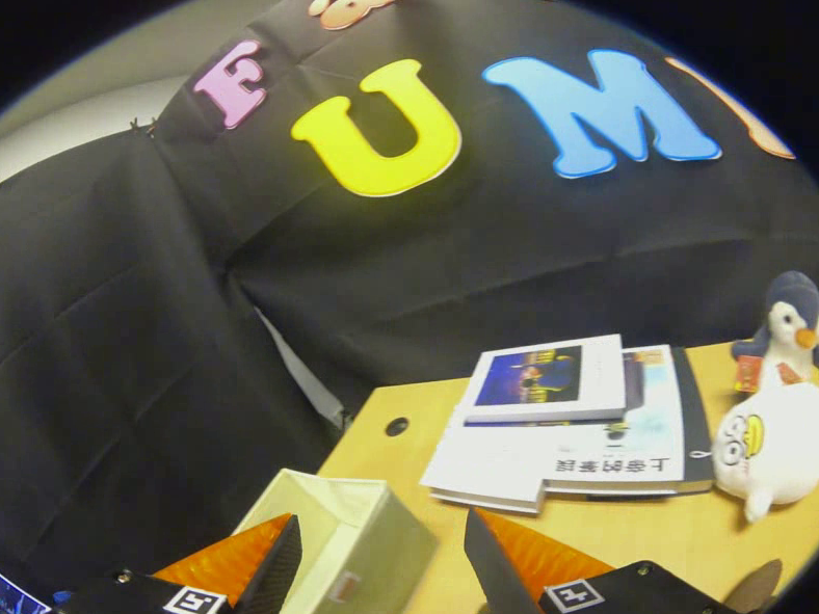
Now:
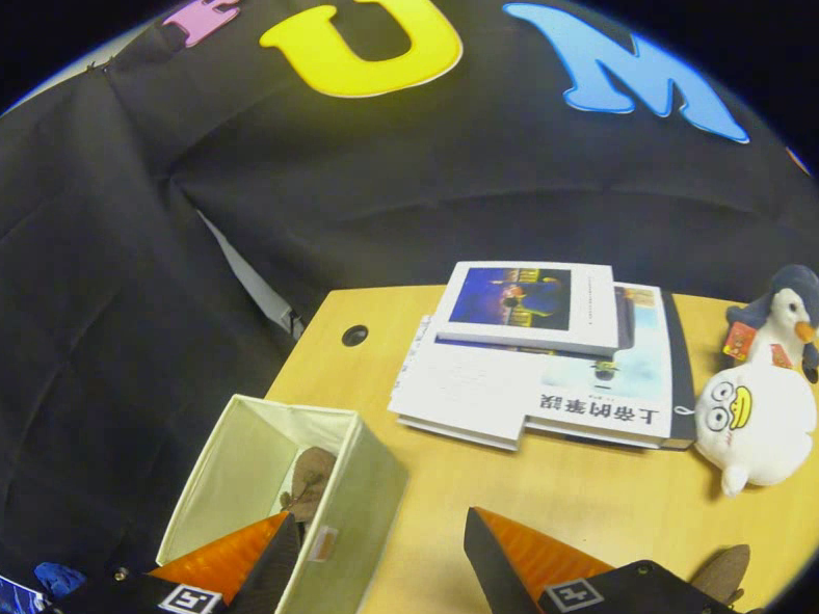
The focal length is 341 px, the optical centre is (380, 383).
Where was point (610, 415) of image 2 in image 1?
[622, 469]
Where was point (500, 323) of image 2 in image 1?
[519, 402]
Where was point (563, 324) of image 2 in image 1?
[575, 395]
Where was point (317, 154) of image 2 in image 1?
[357, 258]
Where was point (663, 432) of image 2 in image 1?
[676, 476]
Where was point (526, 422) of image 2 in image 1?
[545, 486]
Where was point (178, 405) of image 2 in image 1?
[229, 485]
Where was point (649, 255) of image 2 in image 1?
[655, 315]
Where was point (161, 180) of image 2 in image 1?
[221, 273]
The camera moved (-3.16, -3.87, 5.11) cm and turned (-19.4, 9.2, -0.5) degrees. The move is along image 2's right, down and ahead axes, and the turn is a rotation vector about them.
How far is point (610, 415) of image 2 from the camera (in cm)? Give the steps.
Match in image 1: (622, 469)
Lens distortion: too large to triangulate
Estimated depth: about 30.0 cm
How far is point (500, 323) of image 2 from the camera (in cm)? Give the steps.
Match in image 1: (519, 402)
Lens distortion: too large to triangulate
Estimated depth: about 40.4 cm
